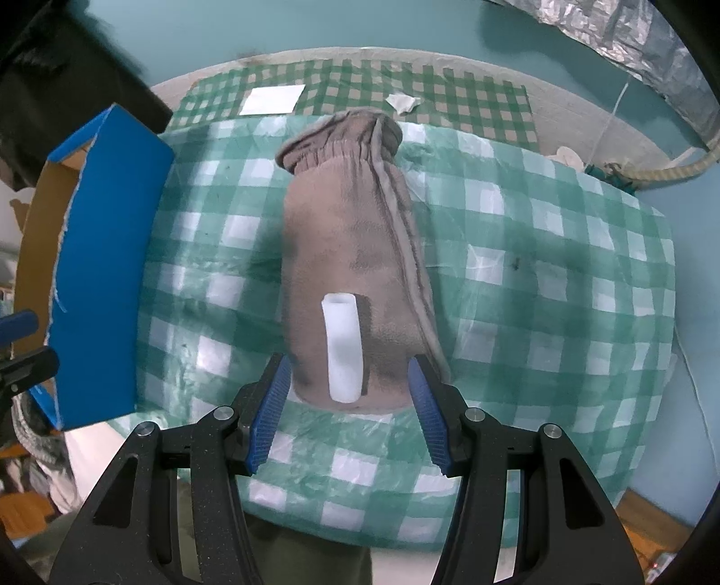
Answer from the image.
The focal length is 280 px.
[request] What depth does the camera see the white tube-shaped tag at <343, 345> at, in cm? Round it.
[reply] It's about 15 cm away.
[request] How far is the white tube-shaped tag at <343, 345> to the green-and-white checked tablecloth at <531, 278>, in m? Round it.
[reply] roughly 0.16 m
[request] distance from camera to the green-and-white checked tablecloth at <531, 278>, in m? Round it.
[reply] Close to 0.19 m.
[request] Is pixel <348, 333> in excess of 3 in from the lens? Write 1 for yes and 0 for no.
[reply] 1
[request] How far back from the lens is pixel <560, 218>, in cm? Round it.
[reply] Around 19 cm.
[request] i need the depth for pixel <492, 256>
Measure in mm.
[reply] Looks like 195 mm.
